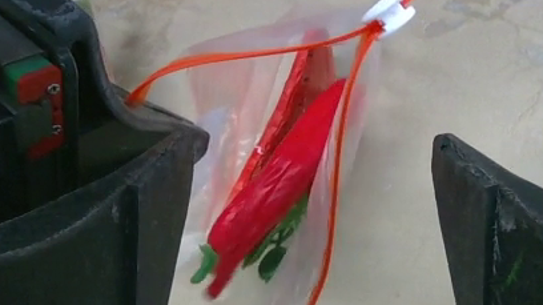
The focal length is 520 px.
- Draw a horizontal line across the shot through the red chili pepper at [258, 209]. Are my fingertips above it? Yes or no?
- Yes.
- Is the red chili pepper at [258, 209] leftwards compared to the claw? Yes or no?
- yes
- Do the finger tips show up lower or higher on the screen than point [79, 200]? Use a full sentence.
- The finger tips are higher in the photo.
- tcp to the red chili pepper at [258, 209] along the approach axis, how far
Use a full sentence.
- Projected onto the approach axis, the distance from the fingertips to the red chili pepper at [258, 209] comes to 2.4 in.
